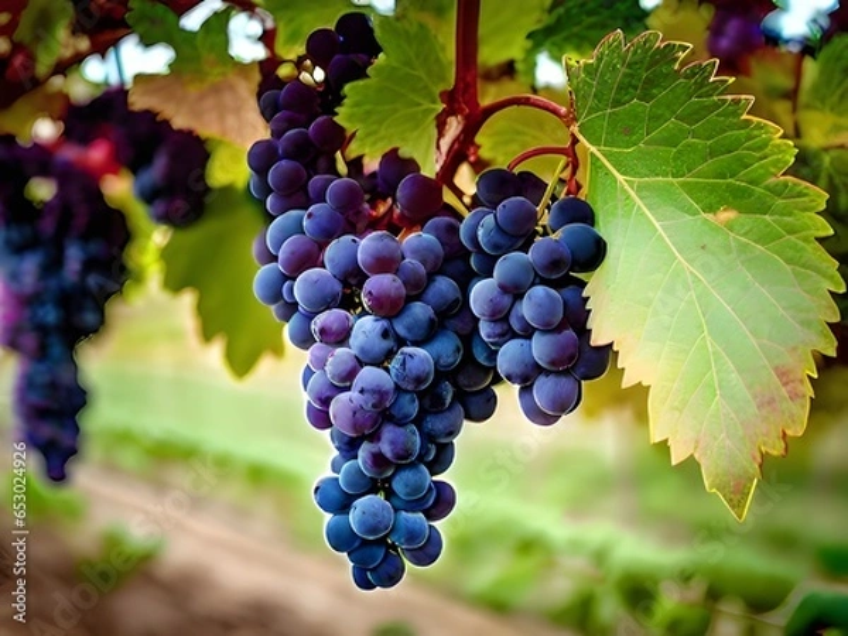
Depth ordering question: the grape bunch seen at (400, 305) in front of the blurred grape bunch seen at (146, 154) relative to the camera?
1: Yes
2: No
1
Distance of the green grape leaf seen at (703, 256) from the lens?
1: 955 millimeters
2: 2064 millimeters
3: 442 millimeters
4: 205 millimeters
3
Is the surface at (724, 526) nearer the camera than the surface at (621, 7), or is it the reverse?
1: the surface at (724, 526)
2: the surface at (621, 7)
2
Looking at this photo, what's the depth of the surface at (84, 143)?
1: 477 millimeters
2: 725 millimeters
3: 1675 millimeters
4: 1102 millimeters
2
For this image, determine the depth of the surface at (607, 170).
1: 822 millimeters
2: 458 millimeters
2
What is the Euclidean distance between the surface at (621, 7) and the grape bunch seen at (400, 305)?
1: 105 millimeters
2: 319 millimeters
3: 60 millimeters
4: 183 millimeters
4
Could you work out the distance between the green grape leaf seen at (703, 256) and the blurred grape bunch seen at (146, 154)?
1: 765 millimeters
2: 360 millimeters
2
